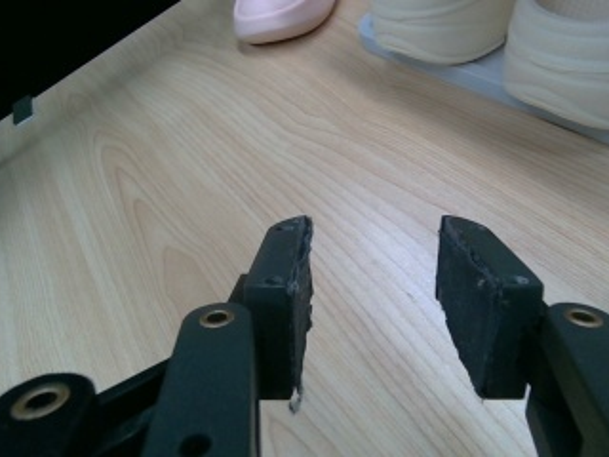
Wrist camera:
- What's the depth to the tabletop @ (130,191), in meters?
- 0.306 m
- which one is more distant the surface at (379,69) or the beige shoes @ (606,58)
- The surface at (379,69)
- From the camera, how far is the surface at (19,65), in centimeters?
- 46.9 cm
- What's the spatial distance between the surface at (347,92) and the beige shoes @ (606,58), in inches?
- 6.3 in
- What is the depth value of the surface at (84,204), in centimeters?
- 31.7 cm
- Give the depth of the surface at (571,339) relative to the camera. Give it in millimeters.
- 61 mm
